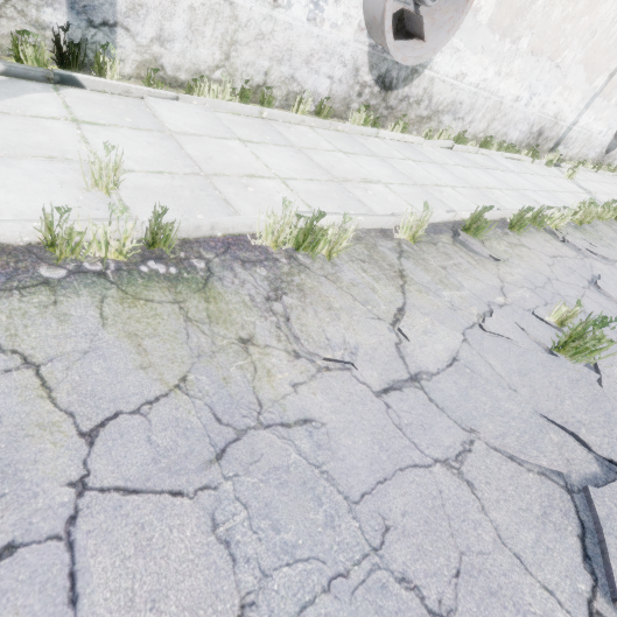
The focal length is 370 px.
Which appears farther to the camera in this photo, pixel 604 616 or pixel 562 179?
pixel 562 179

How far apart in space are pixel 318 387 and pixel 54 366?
1.44 metres

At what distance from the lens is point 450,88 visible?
30.7ft

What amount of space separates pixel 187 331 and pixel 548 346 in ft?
11.1

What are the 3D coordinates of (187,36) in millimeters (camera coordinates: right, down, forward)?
(-1761, -3915, 5178)

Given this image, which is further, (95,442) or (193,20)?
(193,20)

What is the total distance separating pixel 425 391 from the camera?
2669mm

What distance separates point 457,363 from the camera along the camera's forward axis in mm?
3062

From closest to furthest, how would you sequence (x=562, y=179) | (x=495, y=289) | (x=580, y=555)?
1. (x=580, y=555)
2. (x=495, y=289)
3. (x=562, y=179)

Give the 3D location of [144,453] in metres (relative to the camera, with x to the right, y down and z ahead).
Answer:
(-0.74, 0.65, 1.64)

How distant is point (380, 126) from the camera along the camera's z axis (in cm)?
884

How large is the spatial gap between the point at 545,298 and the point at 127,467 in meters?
4.88

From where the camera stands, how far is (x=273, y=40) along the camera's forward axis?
19.5 feet

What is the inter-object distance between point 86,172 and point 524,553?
392 centimetres

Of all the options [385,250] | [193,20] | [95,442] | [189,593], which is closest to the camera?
[189,593]

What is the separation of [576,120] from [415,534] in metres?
18.3

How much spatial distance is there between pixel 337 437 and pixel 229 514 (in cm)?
73

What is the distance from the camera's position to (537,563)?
6.67 ft

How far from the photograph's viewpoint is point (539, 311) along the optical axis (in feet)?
14.0

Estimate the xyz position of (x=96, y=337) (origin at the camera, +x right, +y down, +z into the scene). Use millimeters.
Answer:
(-1163, 158, 1958)

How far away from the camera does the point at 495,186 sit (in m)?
8.53

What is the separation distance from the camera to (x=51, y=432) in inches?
60.9

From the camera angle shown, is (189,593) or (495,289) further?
(495,289)
